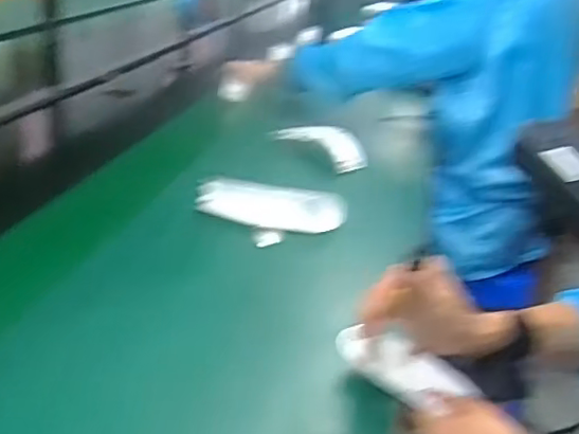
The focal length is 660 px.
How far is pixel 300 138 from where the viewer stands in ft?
3.800

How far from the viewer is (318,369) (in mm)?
713

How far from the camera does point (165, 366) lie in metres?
0.726

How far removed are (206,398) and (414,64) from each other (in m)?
0.893

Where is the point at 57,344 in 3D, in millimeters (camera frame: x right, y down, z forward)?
(-246, 135, 696)

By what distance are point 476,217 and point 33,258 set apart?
882 millimetres

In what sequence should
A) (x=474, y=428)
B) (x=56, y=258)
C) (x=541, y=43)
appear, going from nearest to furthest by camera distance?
(x=474, y=428), (x=56, y=258), (x=541, y=43)

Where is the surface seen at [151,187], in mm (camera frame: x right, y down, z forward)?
(-218, -46, 1034)

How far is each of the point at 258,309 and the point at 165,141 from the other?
0.687 m

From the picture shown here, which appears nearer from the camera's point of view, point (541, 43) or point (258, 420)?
point (258, 420)

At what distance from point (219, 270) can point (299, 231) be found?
0.159 m

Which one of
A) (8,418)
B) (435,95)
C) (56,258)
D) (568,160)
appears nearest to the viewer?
(568,160)

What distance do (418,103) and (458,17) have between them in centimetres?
19.1

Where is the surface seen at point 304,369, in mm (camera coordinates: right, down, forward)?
(16, 167, 718)

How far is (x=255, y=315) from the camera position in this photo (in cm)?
77.4

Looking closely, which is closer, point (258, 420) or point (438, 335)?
point (438, 335)

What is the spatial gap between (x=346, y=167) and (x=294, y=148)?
100 millimetres

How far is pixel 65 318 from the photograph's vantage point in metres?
0.715

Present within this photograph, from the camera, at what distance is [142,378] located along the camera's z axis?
0.715 metres

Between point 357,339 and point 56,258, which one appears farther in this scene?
point 56,258

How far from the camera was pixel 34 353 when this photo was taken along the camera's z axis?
683 mm

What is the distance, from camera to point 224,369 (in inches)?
28.74

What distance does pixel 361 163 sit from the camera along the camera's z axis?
1142mm
